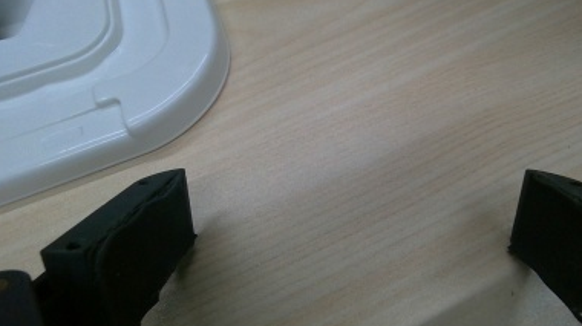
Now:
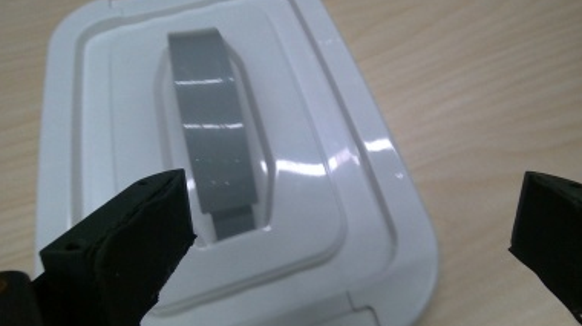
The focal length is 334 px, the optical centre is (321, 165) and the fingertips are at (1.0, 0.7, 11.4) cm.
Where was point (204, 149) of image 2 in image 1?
out of view
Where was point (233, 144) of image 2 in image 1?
out of view
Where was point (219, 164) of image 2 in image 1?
out of view
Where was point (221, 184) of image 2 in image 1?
out of view
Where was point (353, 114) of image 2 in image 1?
out of view
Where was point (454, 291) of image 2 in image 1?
[245, 96]
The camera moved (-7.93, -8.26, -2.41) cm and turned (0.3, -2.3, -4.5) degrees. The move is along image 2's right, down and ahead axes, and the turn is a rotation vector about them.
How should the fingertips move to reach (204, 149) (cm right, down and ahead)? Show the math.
Match in image 1: out of view, so can't triangulate
Depth ~ 13.3 cm
Right of the camera = (x - centre x) * depth / focal length = (204 - 321) * 13.3 / 334 = -4.7 cm
Down from the camera = (y - centre y) * depth / focal length = (149 - 165) * 13.3 / 334 = -0.6 cm
From the fingertips = (right, down, depth) - fingertips = (-4.7, -0.6, 13.3) - (1.0, 0.7, 11.4) = (-5.7, -1.3, 1.9) cm
Is that point where the fingertips would close? no
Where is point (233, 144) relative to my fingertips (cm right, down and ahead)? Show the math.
Match in image 1: out of view, so can't triangulate
Depth ~ 13.7 cm
Right of the camera = (x - centre x) * depth / focal length = (233 - 321) * 13.7 / 334 = -3.6 cm
Down from the camera = (y - centre y) * depth / focal length = (144 - 165) * 13.7 / 334 = -0.9 cm
From the fingertips = (right, down, depth) - fingertips = (-3.6, -0.9, 13.7) - (1.0, 0.7, 11.4) = (-4.6, -1.6, 2.3) cm
Is that point where the fingertips would close? no
